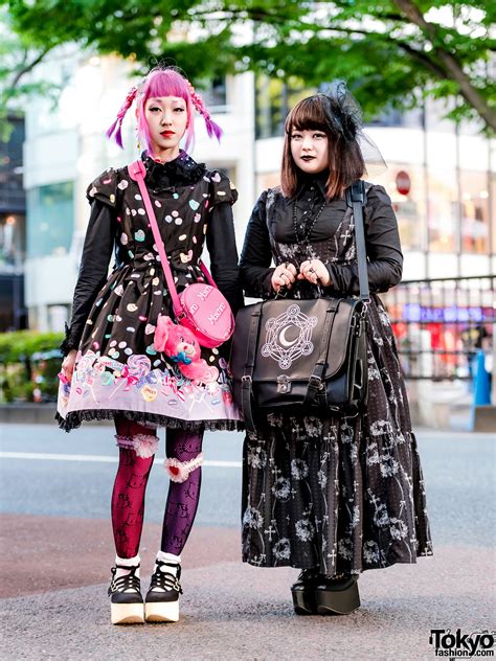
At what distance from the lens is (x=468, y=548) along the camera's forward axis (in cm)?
581

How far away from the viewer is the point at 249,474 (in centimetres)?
418

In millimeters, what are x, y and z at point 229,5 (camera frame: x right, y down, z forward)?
(-222, -3930, 14531)

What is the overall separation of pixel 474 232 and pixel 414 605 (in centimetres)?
3162

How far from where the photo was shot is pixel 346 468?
4.05 meters

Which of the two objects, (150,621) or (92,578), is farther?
(92,578)

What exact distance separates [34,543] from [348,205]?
3026mm

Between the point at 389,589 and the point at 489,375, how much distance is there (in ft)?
31.4

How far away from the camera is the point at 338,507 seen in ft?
13.2

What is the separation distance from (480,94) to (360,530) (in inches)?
440

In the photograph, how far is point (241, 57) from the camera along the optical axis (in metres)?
15.5

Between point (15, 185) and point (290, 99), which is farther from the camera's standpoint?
point (15, 185)

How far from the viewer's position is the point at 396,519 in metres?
3.98

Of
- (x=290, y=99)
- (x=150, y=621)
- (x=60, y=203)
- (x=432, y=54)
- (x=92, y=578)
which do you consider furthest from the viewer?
(x=60, y=203)

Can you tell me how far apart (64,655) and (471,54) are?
11598 mm

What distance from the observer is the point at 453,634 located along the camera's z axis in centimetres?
376

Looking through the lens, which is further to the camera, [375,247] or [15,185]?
[15,185]

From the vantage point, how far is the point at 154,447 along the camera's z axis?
4098mm

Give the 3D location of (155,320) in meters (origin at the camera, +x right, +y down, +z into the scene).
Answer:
(-0.31, -0.03, 3.98)

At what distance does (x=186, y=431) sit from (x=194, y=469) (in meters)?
0.14

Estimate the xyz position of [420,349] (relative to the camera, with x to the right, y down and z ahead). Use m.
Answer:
(2.11, 0.24, 14.71)

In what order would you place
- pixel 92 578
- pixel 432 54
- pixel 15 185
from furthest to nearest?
1. pixel 15 185
2. pixel 432 54
3. pixel 92 578

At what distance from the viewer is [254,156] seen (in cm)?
3438
